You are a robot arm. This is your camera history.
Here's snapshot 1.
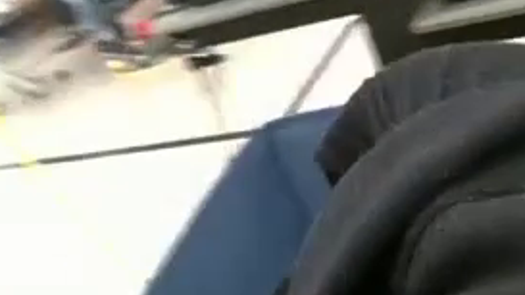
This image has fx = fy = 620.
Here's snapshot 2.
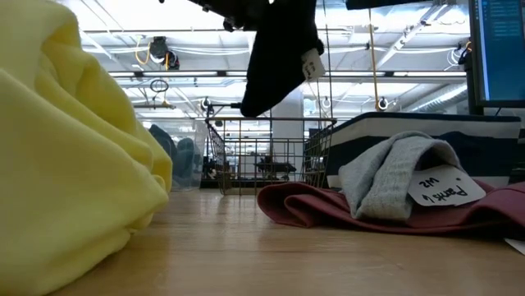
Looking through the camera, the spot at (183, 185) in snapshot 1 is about 2.76 metres away.
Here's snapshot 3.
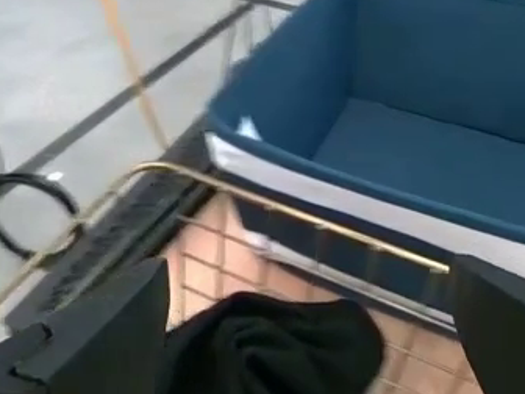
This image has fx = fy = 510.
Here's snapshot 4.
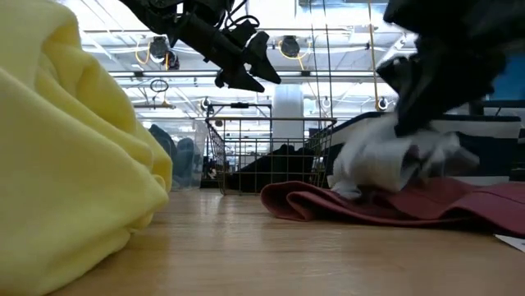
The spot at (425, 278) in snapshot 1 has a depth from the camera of 0.08 metres.
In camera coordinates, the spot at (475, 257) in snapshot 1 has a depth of 0.08 metres.
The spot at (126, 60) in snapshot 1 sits 4.71 metres from the camera.
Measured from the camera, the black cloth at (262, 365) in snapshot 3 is 0.25 metres away.
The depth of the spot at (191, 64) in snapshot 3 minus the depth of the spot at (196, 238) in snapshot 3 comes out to 1.76 metres.
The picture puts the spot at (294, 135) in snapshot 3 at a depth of 0.41 metres.
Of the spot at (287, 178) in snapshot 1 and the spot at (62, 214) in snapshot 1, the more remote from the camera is the spot at (62, 214) in snapshot 1.
